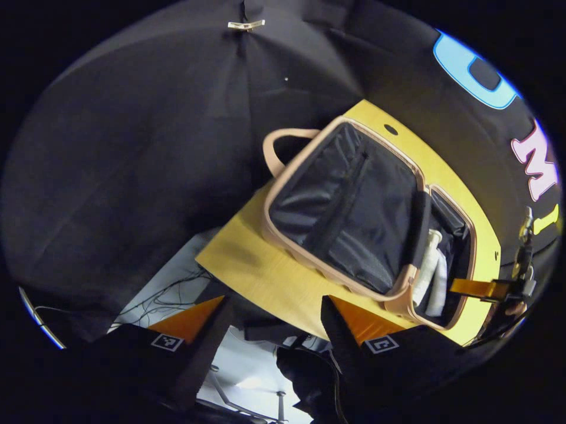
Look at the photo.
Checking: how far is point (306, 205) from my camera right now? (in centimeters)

25.0

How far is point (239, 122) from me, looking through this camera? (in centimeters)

50.9

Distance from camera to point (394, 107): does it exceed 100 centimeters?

no

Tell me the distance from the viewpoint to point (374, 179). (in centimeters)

30.1

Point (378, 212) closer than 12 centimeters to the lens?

no

